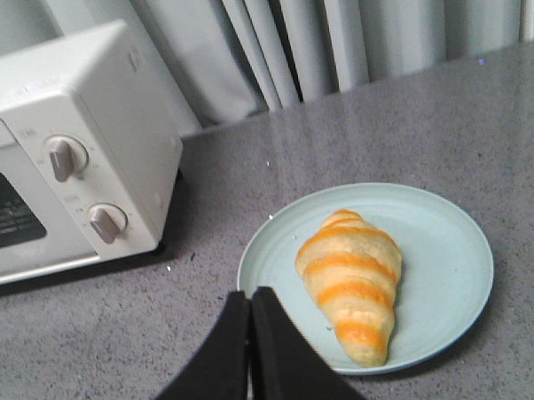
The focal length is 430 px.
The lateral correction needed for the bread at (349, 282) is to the right.
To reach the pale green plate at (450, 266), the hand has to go right.
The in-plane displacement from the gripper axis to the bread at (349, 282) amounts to 0.07 metres to the right and 0.09 metres down.
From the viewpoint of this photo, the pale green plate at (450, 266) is 0.35 metres away.
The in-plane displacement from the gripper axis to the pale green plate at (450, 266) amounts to 0.16 metres to the right and 0.10 metres down.
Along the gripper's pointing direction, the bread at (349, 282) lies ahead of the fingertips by 0.18 metres.
